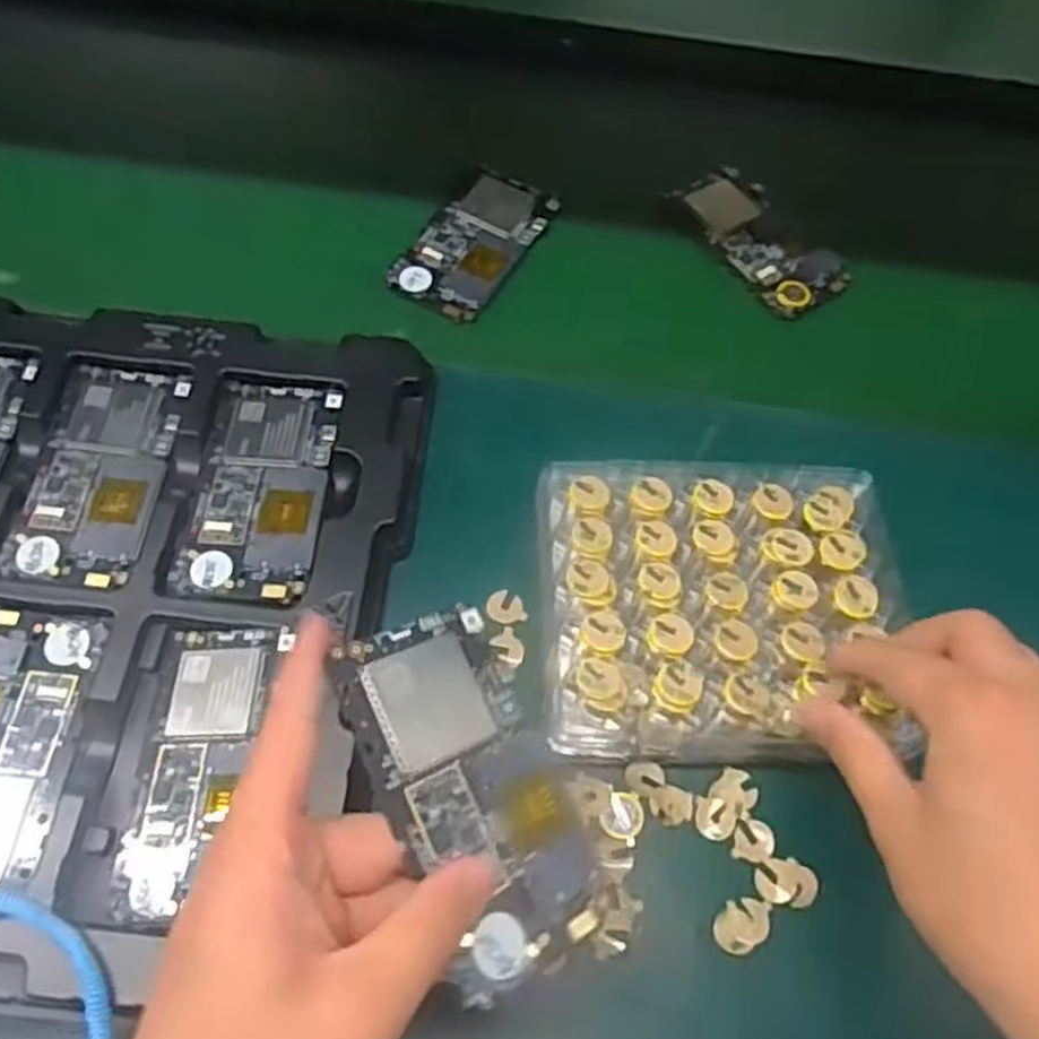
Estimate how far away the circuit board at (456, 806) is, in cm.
32.1
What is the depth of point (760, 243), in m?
0.583
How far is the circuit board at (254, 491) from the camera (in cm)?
45.9
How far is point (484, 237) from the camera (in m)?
0.568
